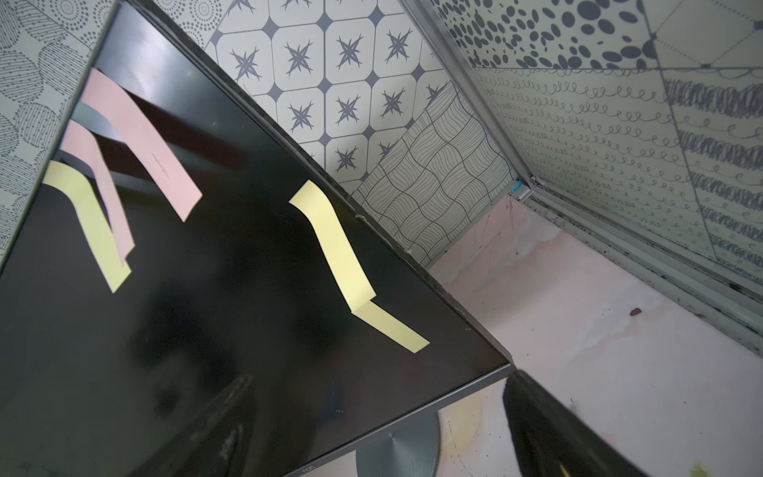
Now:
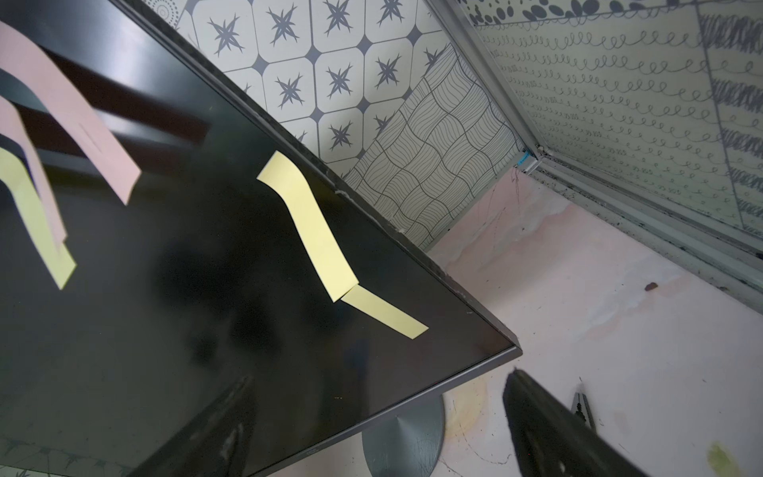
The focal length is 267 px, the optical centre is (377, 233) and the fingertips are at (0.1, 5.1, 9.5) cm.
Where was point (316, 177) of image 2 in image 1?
[340, 203]
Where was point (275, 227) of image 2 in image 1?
[297, 245]
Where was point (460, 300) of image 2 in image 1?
[460, 317]
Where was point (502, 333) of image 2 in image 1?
[497, 350]
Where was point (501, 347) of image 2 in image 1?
[495, 364]
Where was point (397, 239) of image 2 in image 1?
[406, 259]
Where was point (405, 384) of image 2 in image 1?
[403, 400]
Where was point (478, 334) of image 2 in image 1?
[473, 351]
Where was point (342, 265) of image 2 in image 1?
[362, 281]
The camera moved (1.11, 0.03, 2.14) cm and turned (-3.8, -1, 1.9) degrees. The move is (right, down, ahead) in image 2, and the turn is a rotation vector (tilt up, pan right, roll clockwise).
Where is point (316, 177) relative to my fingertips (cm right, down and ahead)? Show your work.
Same point in image 1: (340, 203)
Lens distortion: small
Corrected for the turn = (340, 203) rotated by (3.8, 1, -1.9) degrees = (343, 186)
Shift in x = 343 - 316 = 27 px
Pixels from centre = 343 - 377 = -34 px
Depth = (focal length * move right - pixels from centre * move ahead) / shift = (267 * 1.11 - (-34) * 2.14) / 27 = (296.37 - (-72.76)) / 27 = 369.13 / 27 = 13.7 cm
Right of the camera: about -3.1 cm
Down from the camera: about -2.6 cm
From the fingertips = (right, down, depth) - fingertips = (-3.1, -2.6, 13.7) - (0.1, 5.1, 9.5) = (-3.2, -7.7, 4.2) cm
Would the fingertips close on that exact spot? no
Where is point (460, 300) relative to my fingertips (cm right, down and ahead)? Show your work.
Same point in image 1: (460, 317)
Lens distortion: small
Corrected for the turn = (460, 317) rotated by (3.8, 1, -1.9) degrees = (466, 296)
Shift in x = 466 - 460 = 6 px, too small to triangulate
Depth by eye: about 20.1 cm
Right of the camera: about 6.2 cm
Down from the camera: about 4.7 cm
From the fingertips = (right, down, depth) - fingertips = (6.2, 4.7, 20.1) - (0.1, 5.1, 9.5) = (6.1, -0.4, 10.6) cm
Would the fingertips close on that exact spot? no
